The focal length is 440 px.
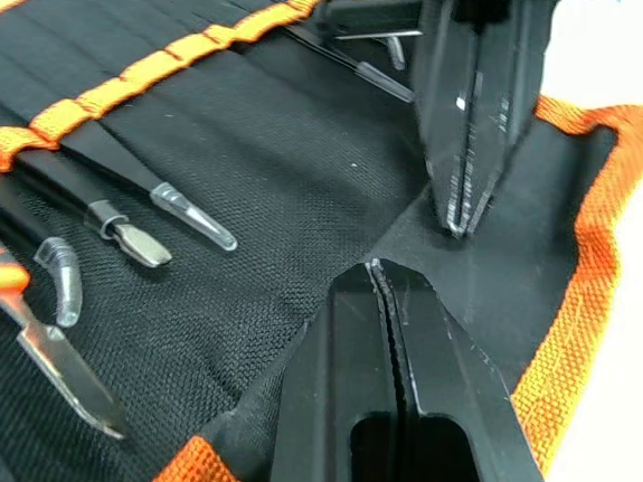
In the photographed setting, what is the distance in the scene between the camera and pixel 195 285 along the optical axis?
0.106 m

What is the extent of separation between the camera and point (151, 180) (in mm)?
117

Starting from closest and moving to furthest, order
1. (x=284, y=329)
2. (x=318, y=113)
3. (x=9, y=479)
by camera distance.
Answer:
(x=9, y=479)
(x=284, y=329)
(x=318, y=113)

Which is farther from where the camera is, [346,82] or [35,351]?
[346,82]

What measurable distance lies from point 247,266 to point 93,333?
36mm

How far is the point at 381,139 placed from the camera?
0.135 m

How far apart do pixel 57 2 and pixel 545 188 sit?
18.1 cm

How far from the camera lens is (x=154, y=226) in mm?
113

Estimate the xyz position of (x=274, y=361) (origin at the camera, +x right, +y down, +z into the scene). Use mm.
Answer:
(-10, 25, 93)

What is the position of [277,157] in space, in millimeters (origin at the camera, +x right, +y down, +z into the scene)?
(-13, -24, 128)

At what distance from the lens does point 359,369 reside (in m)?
0.063

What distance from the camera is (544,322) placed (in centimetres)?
9.7

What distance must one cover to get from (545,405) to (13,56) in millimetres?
180

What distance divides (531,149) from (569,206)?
0.023 m

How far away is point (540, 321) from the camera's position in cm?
9.7

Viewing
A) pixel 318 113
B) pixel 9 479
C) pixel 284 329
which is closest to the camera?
pixel 9 479

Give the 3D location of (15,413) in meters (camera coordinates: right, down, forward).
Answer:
(-0.055, 0.031, 0.080)

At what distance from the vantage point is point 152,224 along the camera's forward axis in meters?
0.114

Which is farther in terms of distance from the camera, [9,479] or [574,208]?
[574,208]

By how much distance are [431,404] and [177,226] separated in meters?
0.080

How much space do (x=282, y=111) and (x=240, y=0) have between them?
67mm

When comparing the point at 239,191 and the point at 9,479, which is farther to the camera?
the point at 239,191

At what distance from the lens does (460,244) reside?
4.21 inches
